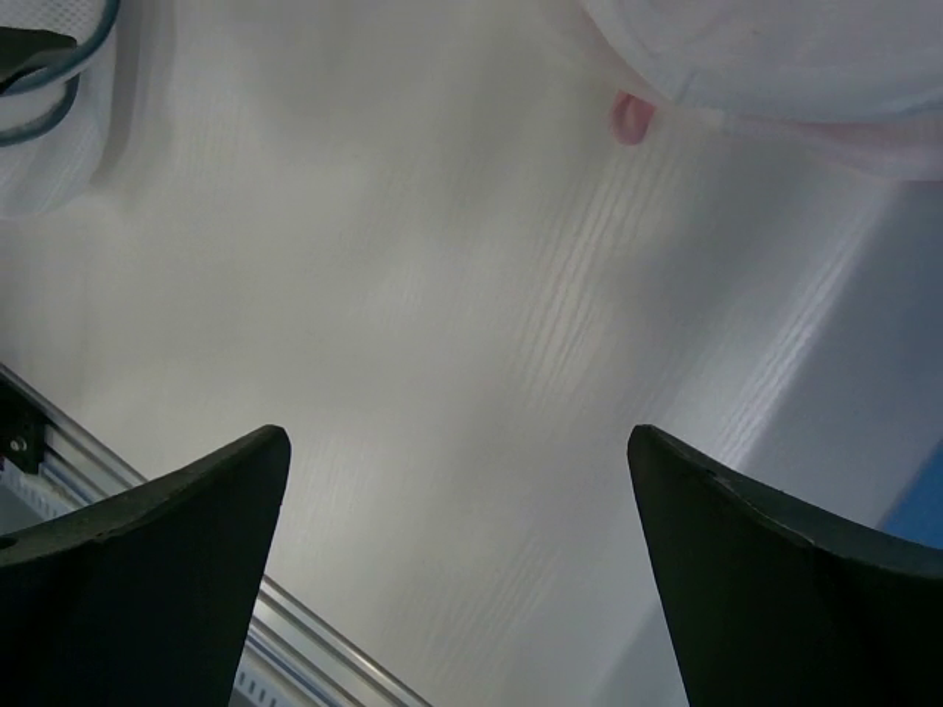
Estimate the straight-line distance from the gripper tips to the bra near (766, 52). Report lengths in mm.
136
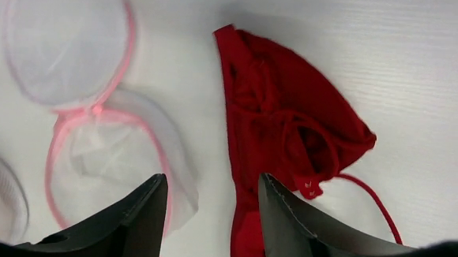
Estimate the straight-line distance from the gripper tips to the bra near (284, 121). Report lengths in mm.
140
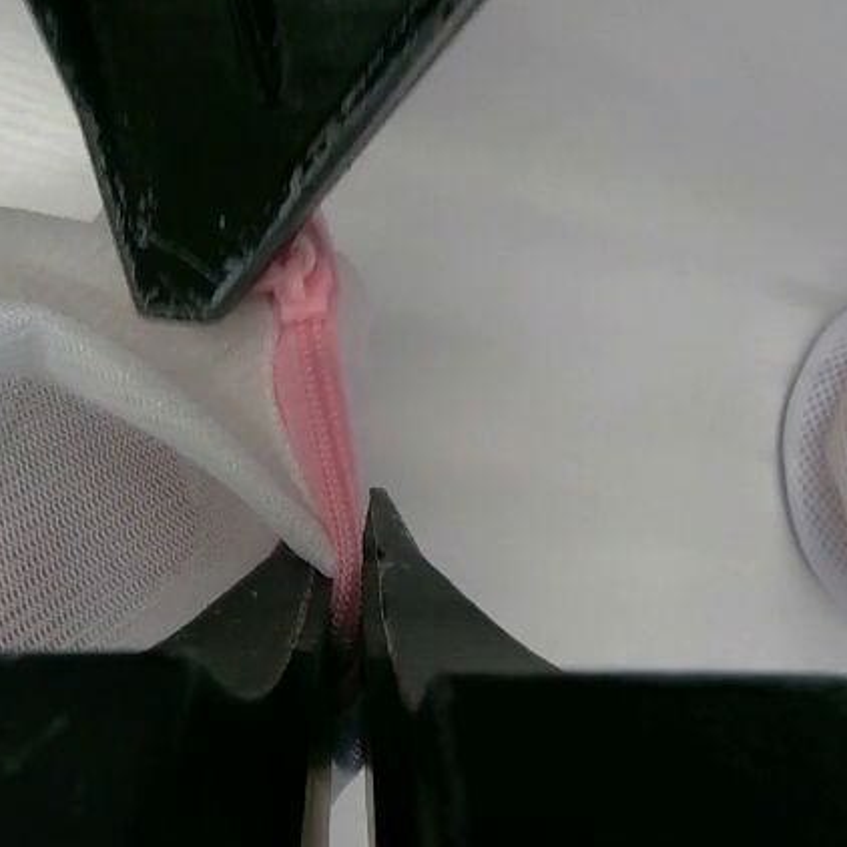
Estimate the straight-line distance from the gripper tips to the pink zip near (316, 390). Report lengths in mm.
48
